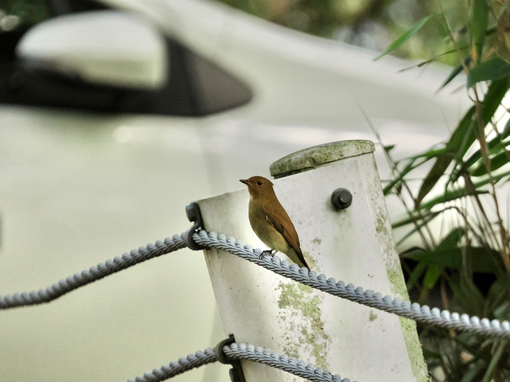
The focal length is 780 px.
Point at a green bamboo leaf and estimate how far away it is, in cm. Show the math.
Pixel: (456, 258)
Edges: (403, 254), (502, 262)
Size in pixels = √((502 - 403)² + (262 - 254)²) = 99 px
Real size ≈ 17.5 cm
Distance from the camera = focal length · real size / size in pixels = 780 · 17.5 / 99 = 137.9 cm
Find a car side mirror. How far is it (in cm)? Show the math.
Pixel: (98, 50)
Edges: (20, 41), (168, 59)
Size in pixels = √((168 - 20)² + (59 - 41)²) = 149 px
Real size ≈ 26.2 cm
Distance from the camera = focal length · real size / size in pixels = 780 · 26.2 / 149 = 137.2 cm
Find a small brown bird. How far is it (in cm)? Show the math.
Pixel: (272, 220)
Edges: (249, 178), (308, 270)
Size in pixels = √((308 - 249)² + (270 - 178)²) = 109 px
Real size ≈ 12.4 cm
Distance from the camera = focal length · real size / size in pixels = 780 · 12.4 / 109 = 88.7 cm
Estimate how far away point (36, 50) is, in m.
1.340
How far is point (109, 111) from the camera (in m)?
1.388
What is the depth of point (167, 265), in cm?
127.8
